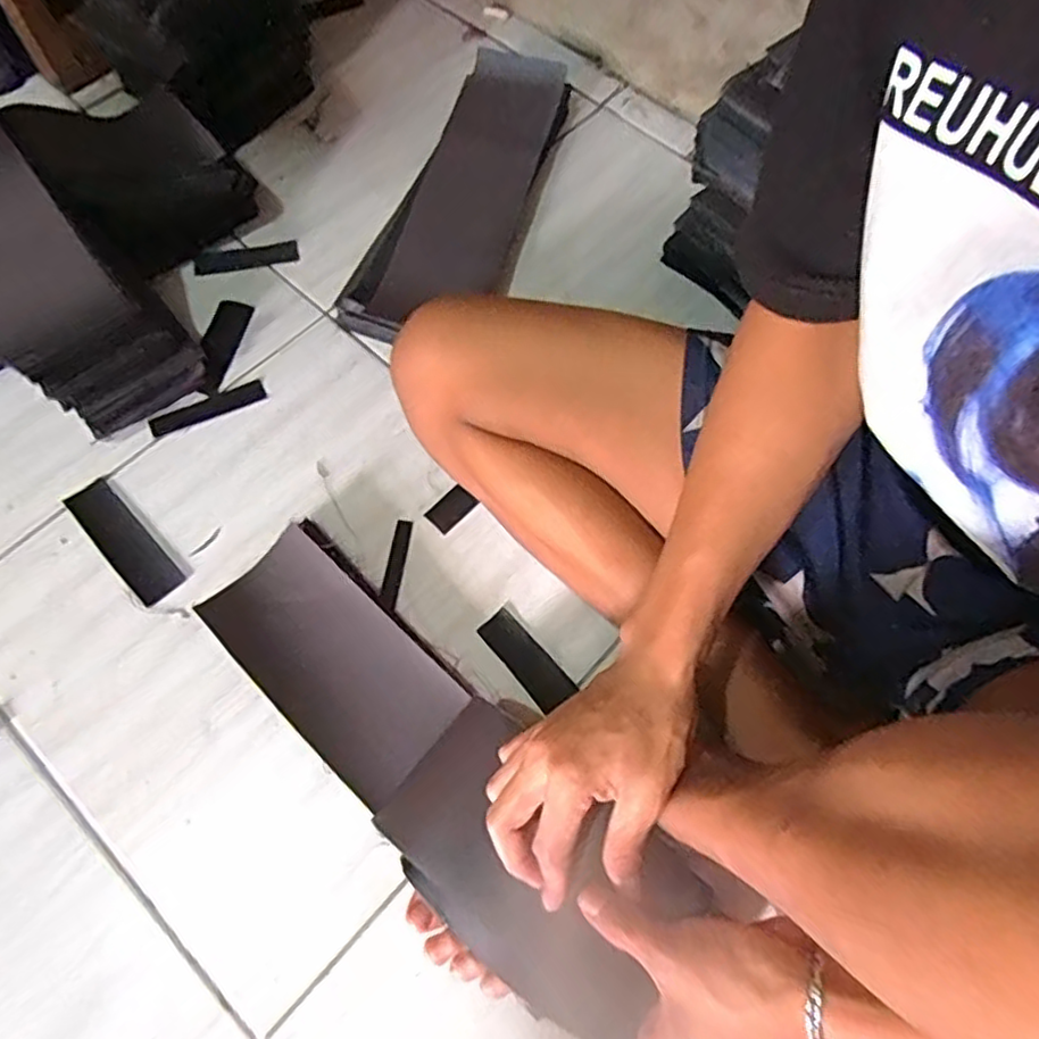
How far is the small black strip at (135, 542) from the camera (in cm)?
57.7
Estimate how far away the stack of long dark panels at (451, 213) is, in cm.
71.2
